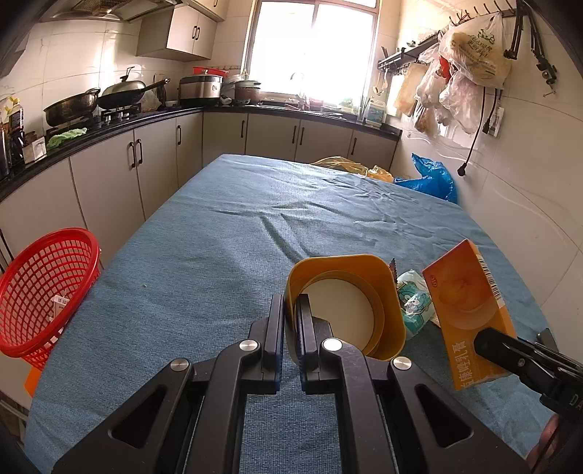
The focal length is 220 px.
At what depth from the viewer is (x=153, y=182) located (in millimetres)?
1038

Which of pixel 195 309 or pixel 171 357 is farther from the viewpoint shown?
pixel 195 309

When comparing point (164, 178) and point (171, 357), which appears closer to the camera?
point (171, 357)

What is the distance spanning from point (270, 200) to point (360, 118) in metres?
1.78

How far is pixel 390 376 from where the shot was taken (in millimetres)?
60

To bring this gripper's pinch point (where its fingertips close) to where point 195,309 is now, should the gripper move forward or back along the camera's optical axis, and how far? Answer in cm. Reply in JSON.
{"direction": "forward", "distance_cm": 3.5}

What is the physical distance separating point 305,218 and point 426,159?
3.054 feet

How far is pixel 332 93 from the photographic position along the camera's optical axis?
5.528ft

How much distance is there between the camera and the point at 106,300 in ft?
0.47

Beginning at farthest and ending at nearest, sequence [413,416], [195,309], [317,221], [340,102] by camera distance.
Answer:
[340,102] > [317,221] > [195,309] > [413,416]

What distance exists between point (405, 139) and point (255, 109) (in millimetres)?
1041

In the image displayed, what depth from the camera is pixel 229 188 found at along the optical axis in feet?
1.16

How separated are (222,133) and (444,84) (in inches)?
56.85

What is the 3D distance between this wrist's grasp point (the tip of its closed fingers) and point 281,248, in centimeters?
12.2

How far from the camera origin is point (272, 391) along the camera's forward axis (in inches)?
2.57

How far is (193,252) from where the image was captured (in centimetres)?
21.9

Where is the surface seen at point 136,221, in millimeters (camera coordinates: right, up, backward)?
(-793, 110, -961)

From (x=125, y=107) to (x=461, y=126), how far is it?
162.2 cm

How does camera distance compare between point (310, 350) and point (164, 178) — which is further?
point (164, 178)

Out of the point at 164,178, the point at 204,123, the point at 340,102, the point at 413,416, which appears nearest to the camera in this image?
the point at 413,416

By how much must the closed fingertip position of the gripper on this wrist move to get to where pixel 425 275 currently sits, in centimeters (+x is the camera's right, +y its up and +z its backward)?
(9.9, 1.1, -1.1)

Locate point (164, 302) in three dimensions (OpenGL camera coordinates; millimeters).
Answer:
(-105, -50, -162)

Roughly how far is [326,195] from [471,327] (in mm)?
325

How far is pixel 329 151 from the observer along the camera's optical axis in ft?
4.77

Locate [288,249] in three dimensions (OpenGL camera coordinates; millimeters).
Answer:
(-2, -7, -250)

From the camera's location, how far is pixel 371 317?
0.12m

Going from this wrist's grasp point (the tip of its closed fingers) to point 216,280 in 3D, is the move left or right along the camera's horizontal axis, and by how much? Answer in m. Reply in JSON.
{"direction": "left", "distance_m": 0.067}
